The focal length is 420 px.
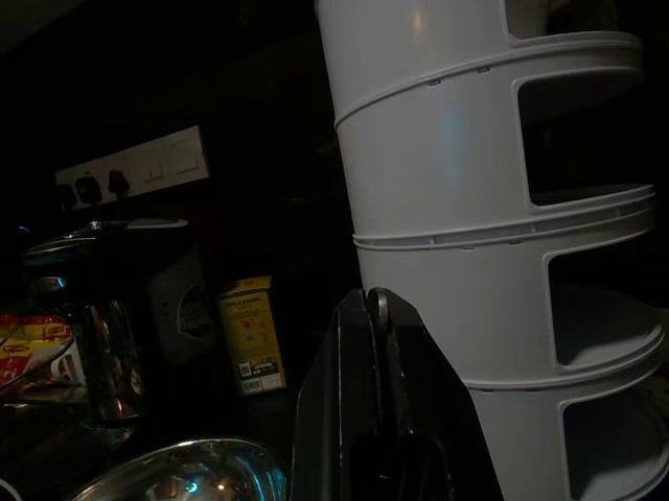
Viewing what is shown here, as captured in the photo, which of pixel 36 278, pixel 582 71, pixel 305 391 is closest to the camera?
pixel 305 391

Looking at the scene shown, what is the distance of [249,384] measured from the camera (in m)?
0.621

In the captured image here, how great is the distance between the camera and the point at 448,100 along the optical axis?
287 millimetres

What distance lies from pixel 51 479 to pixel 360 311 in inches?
20.61

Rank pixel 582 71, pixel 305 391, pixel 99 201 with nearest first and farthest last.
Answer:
pixel 305 391
pixel 582 71
pixel 99 201

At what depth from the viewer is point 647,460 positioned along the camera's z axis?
1.097 feet

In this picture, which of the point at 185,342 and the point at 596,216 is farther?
the point at 185,342

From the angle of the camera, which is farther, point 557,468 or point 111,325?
point 111,325

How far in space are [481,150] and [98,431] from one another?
0.546m

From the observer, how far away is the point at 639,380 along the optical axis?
1.062 ft

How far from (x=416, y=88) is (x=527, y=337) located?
0.194 m

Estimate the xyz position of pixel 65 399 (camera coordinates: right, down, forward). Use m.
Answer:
(-0.403, 0.231, 0.631)

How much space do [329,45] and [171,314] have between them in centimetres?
38.2

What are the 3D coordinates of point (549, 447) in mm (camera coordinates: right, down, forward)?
(158, 148, 308)

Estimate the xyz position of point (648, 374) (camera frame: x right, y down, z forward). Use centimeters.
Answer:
(24.6, 10.1, 33.0)

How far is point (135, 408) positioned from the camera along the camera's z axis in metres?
0.504

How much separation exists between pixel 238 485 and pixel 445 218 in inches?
9.74

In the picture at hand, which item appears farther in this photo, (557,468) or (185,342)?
(185,342)

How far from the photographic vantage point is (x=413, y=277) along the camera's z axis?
1.056 ft

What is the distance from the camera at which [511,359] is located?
0.999 ft

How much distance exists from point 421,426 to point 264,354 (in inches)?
22.96

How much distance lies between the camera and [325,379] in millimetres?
74

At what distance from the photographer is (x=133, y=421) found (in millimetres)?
501
